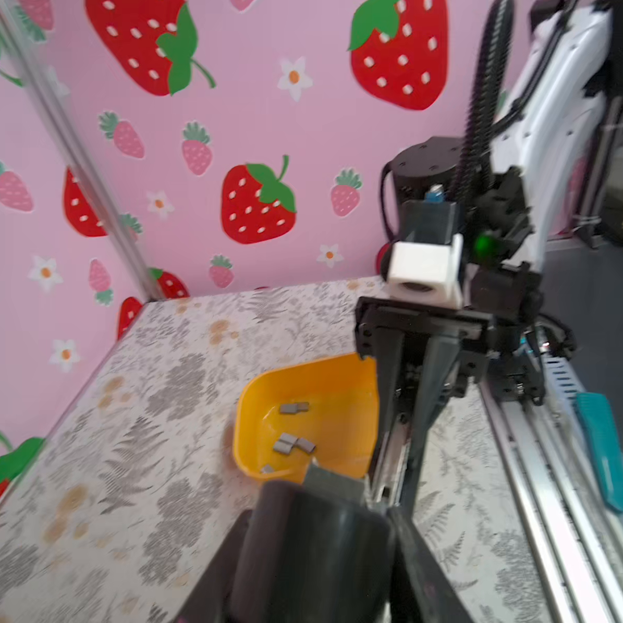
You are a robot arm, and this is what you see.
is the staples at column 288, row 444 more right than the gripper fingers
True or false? false
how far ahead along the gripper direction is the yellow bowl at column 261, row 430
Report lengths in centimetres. Still 34.1 cm.
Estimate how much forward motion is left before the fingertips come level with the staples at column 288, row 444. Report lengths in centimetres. 31.0 cm from the fingertips.
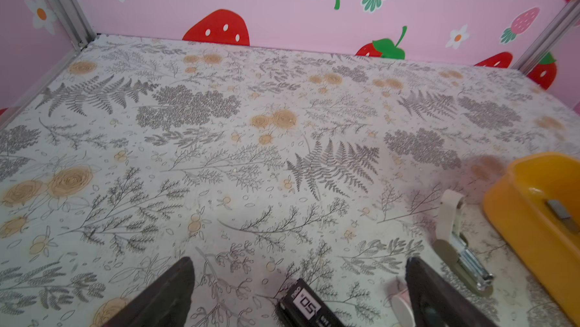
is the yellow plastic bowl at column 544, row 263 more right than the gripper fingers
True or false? true
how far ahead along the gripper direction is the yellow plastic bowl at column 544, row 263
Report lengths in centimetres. Still 9.4 cm.
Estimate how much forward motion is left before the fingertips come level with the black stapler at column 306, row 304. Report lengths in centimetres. 4.4 cm from the fingertips.
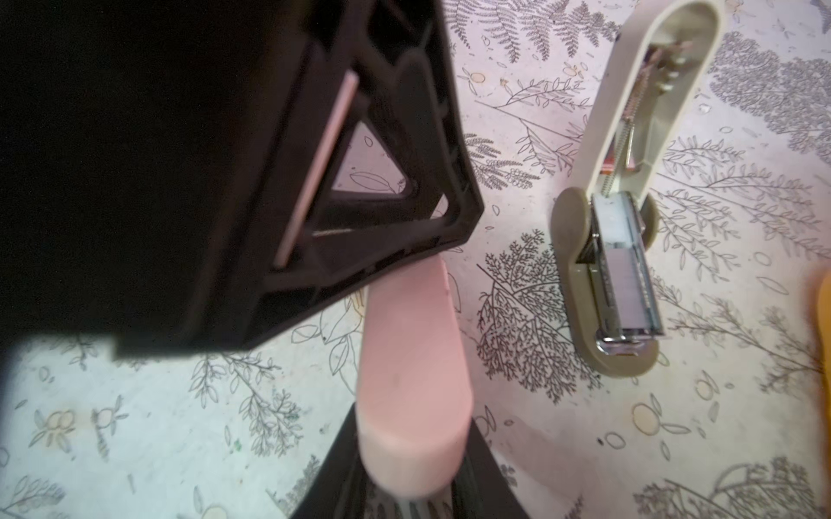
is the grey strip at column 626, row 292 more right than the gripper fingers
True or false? true
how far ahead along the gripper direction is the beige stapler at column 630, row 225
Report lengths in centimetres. Still 3.6 cm.
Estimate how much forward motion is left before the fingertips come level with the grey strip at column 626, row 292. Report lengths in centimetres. 2.2 cm from the fingertips.
